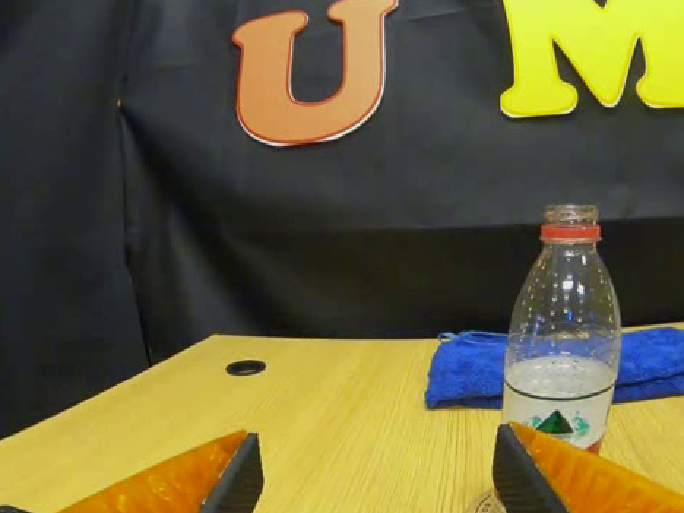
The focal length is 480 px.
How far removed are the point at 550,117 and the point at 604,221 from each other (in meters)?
0.174

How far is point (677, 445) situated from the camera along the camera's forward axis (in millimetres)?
269

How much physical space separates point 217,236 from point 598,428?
2.218 feet

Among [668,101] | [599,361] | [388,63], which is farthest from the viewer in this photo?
[388,63]

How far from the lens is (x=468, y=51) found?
1.947ft

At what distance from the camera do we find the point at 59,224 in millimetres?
690

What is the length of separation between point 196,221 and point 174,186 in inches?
3.34

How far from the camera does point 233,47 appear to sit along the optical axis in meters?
0.738

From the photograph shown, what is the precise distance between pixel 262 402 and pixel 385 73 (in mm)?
534

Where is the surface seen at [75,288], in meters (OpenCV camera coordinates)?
(-0.460, 0.065, 0.711)

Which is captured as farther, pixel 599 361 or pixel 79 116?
pixel 79 116

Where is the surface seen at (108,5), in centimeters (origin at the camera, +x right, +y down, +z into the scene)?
(-49.1, -57.1, 73.8)

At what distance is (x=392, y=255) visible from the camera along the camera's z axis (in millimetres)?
660

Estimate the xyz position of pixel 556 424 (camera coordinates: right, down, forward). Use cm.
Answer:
(10.1, 9.3, 19.4)

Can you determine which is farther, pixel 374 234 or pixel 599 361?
pixel 374 234

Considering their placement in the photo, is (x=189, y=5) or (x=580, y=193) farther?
(x=189, y=5)

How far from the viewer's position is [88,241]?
2.416 ft

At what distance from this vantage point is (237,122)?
73.0cm

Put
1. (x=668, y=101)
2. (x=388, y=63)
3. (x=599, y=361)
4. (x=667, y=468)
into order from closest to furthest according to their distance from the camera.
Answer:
(x=599, y=361), (x=667, y=468), (x=668, y=101), (x=388, y=63)

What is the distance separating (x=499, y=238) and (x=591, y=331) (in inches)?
16.76

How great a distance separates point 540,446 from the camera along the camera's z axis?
12.5cm

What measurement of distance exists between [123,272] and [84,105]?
35.7 cm

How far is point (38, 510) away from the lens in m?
0.247
